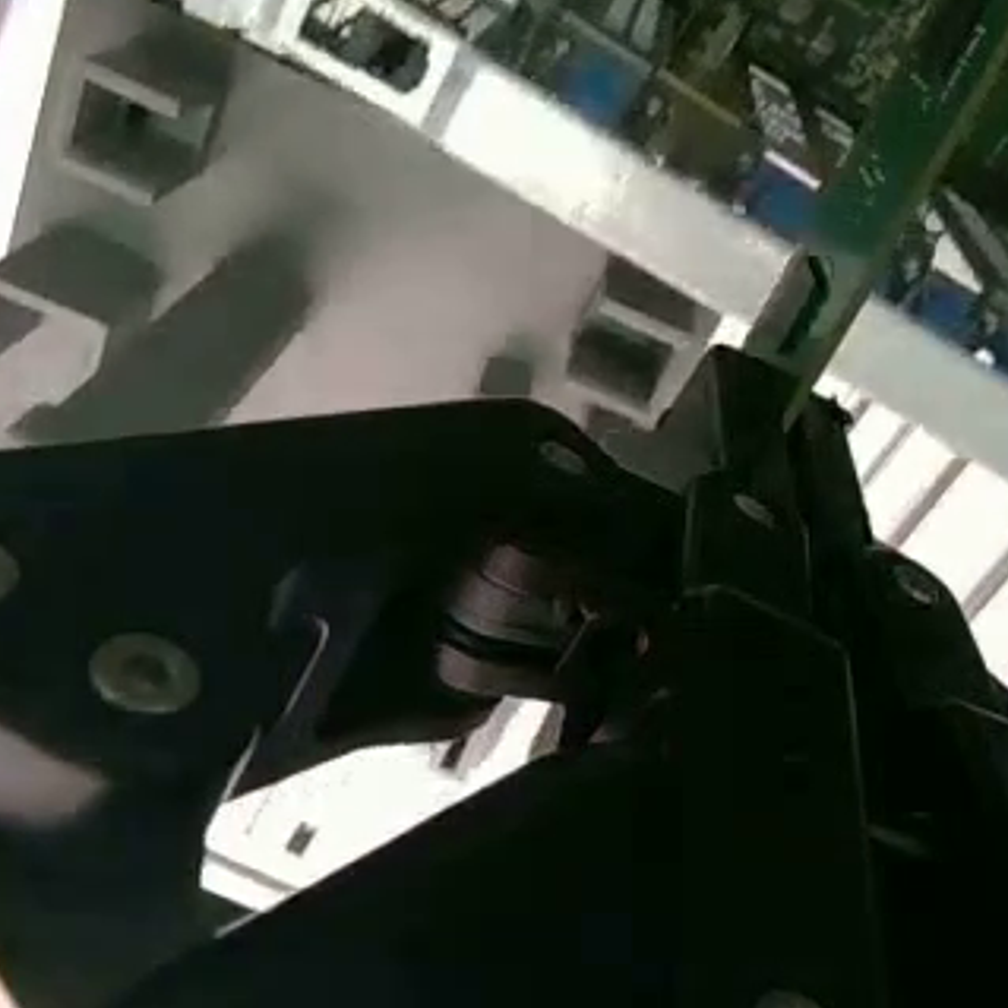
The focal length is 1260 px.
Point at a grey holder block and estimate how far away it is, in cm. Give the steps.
Position in the image: (146, 105)
Edge pixels: (74, 96), (211, 135)
Size in the image = sqrt((211 - 74)^2 + (135 - 96)^2) = 142 px
Actual size: about 3.6 cm
Distance = focal length * actual size / size in the image = 1260 * 3.6 / 142 = 31.9 cm
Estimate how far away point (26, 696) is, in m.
0.069
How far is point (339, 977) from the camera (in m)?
0.065
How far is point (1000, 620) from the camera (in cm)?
44.6
